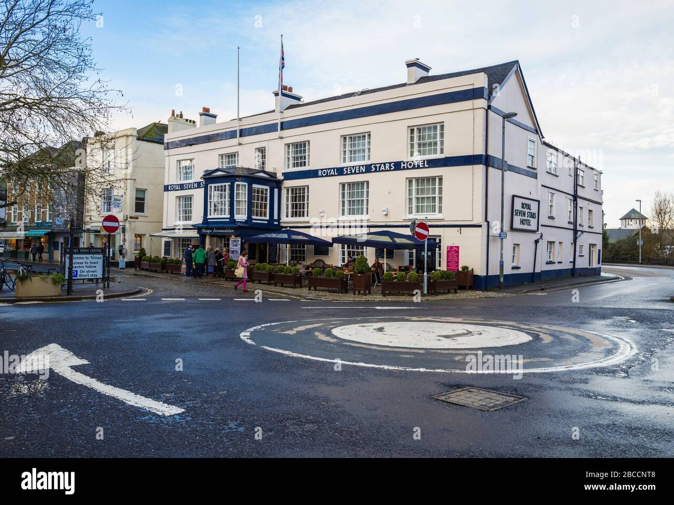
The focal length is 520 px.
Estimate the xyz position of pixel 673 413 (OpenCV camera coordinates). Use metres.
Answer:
(3.86, 1.84, 5.89)

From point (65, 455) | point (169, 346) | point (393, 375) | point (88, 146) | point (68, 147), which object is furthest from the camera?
point (88, 146)

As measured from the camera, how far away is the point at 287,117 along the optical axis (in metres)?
33.4

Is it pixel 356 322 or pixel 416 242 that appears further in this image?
pixel 416 242

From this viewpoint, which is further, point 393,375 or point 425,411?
point 393,375

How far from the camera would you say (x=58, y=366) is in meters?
7.80

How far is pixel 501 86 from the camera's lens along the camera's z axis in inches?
1039

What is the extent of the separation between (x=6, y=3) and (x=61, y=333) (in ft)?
37.1

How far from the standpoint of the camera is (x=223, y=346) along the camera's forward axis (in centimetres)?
958

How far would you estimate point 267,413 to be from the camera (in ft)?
18.7

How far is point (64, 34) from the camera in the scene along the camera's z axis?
16.3 metres

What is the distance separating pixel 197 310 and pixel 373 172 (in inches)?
631

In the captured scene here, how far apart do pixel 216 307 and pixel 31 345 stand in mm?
7033

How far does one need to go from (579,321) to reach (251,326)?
8.67 meters

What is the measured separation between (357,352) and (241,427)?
425cm

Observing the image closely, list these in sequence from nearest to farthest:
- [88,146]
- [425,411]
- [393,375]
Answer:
[425,411]
[393,375]
[88,146]

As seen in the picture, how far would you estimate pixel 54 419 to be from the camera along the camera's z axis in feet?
18.0

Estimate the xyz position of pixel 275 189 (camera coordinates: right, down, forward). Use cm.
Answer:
(-407, -412, 3392)

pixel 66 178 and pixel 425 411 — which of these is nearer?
pixel 425 411

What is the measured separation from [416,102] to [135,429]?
24710mm

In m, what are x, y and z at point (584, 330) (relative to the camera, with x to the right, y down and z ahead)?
(5.91, 1.86, 12.29)

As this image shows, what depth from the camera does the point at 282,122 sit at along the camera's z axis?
33.8 metres

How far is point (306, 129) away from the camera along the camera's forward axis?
32.3 metres
